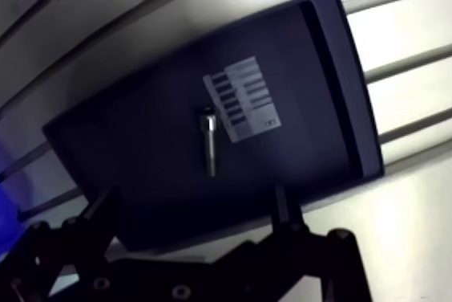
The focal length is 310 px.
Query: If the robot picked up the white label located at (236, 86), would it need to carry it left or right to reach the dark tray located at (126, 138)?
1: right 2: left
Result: 2: left
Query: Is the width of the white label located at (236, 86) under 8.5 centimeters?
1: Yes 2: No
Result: 1: Yes
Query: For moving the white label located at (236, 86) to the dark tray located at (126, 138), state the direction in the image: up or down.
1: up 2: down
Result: 2: down
